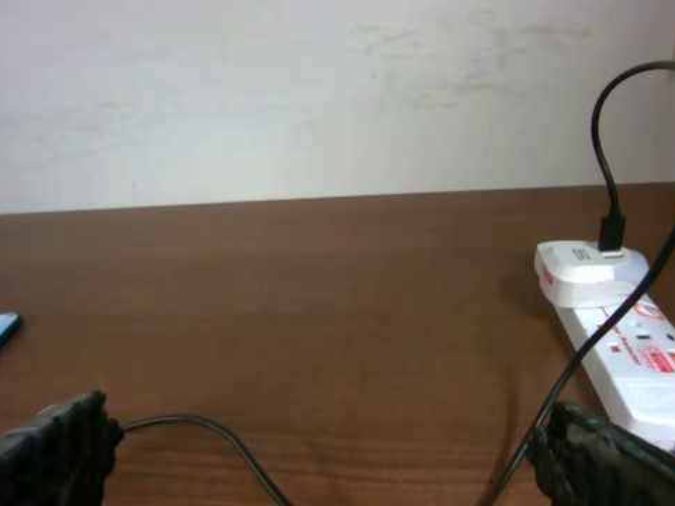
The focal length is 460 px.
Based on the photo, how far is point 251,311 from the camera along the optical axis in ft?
1.370

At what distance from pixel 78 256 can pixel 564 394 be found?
20.81 inches

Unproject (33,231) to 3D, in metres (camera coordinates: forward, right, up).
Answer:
(0.615, -0.417, 0.030)

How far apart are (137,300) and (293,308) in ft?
0.531

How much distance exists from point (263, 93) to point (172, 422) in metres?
0.405

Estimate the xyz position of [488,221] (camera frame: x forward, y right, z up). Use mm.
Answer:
(534, 176, 37)

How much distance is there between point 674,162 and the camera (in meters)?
0.574

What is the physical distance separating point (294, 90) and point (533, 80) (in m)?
0.285

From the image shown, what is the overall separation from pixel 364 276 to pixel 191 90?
1.084 ft

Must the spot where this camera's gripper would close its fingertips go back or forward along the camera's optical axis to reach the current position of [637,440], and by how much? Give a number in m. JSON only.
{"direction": "back", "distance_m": 0.022}

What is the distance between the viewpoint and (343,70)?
54.7cm

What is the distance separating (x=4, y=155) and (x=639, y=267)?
0.763 m

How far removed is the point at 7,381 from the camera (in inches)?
14.17

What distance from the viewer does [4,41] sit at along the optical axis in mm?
550

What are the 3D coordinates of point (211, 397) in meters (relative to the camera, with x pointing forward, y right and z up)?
(0.330, -0.091, -0.105)

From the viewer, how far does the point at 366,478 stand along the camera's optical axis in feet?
0.872

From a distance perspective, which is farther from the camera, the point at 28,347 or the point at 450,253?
the point at 450,253

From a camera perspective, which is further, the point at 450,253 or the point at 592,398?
the point at 450,253

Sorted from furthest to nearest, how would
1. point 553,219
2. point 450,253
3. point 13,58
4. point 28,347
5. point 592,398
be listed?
point 13,58, point 553,219, point 450,253, point 28,347, point 592,398

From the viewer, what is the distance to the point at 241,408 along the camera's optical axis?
12.52 inches

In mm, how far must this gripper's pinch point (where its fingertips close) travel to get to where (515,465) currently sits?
217

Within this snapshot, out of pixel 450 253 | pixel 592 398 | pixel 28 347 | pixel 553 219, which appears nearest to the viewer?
pixel 592 398

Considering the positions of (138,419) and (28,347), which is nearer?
(138,419)

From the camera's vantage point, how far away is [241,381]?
0.341 m

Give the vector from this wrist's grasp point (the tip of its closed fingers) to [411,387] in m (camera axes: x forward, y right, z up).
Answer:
(0.228, 0.054, -0.060)

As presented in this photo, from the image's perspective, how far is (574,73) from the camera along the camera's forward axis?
1.743 feet

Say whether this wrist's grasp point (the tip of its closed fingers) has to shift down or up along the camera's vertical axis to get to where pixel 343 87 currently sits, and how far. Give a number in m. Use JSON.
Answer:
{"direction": "up", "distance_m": 0.236}
